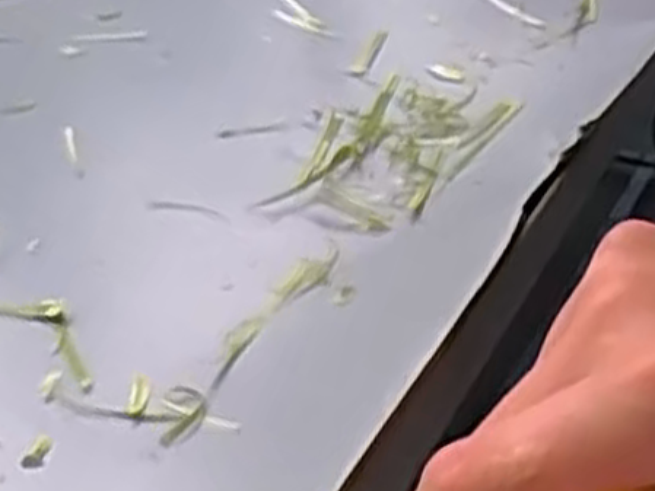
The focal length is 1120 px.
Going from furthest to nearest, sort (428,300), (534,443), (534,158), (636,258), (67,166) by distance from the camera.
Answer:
1. (67,166)
2. (534,158)
3. (428,300)
4. (636,258)
5. (534,443)

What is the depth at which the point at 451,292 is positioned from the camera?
31.8 cm

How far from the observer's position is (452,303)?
1.030 ft

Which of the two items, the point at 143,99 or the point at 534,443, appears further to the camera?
the point at 143,99

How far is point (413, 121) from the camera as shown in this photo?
0.405 meters

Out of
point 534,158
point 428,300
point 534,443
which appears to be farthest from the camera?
point 534,158

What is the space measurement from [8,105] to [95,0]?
94 millimetres

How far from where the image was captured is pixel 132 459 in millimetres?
292

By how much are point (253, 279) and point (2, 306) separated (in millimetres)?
73

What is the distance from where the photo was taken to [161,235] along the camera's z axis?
14.51 inches

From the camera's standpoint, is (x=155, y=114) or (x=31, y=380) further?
(x=155, y=114)

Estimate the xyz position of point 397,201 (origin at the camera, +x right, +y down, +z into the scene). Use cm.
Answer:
(2.3, -1.4, 36.6)

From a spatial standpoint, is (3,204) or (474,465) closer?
(474,465)

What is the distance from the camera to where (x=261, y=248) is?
356mm

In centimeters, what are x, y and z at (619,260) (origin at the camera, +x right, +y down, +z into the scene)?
(6.6, 0.4, 24.8)

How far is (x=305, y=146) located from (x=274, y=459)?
15.2 centimetres

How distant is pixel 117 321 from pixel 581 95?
176 mm

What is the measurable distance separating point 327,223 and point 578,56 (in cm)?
12.8

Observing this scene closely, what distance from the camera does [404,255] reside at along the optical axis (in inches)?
13.30

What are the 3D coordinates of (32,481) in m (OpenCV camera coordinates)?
(-0.070, 0.056, 0.290)

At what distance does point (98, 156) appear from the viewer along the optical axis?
1.354 feet

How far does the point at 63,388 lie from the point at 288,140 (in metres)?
0.134

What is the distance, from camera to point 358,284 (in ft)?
1.087
